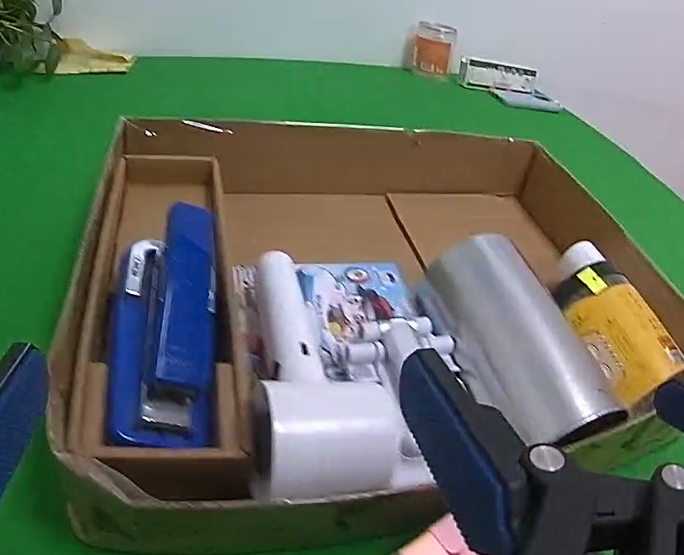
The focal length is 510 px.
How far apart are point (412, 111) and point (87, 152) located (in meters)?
0.470

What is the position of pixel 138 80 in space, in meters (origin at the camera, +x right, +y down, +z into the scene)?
(-0.299, -0.295, 0.689)

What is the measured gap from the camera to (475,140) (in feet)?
1.617

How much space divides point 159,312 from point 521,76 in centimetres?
91.8

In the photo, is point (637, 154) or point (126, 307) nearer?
point (126, 307)

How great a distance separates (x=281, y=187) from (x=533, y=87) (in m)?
0.719

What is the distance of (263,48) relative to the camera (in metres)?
0.848

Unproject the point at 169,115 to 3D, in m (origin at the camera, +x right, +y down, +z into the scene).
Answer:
(-0.212, -0.202, 0.596)

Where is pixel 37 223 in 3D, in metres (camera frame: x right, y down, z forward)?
(-0.252, -0.041, 0.375)

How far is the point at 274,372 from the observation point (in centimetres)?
22.8

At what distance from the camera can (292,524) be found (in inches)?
7.71

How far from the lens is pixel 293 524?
0.196 metres

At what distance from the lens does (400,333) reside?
26.9cm

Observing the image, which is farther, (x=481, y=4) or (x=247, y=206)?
(x=481, y=4)

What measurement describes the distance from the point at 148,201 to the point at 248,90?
0.425 meters

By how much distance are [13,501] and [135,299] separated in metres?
0.126

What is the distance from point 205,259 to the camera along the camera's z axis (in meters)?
0.261

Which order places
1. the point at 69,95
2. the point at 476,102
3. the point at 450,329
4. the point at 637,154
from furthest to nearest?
1. the point at 637,154
2. the point at 476,102
3. the point at 69,95
4. the point at 450,329

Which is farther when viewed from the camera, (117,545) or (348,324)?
(348,324)

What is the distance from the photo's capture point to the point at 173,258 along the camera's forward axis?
249mm

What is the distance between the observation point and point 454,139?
486 mm

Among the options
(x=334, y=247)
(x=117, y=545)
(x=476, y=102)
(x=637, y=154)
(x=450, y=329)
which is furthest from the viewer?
(x=637, y=154)

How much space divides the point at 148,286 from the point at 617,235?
1.214ft
